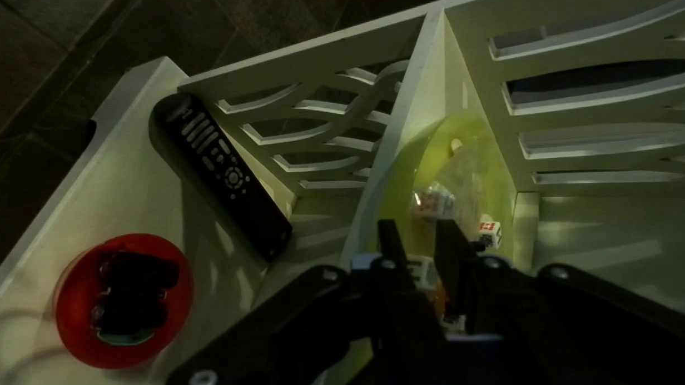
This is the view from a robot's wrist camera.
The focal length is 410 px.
Under 700 mm from the camera, the point at (21,69)? Answer yes or no.
Answer: yes
The point at (504,113) closer than the point at (236,359)? Answer yes or no.
Answer: no
For this image, determine the depth of the point at (194,303). [millimeters] Roughly is fine.
Answer: 457 mm.
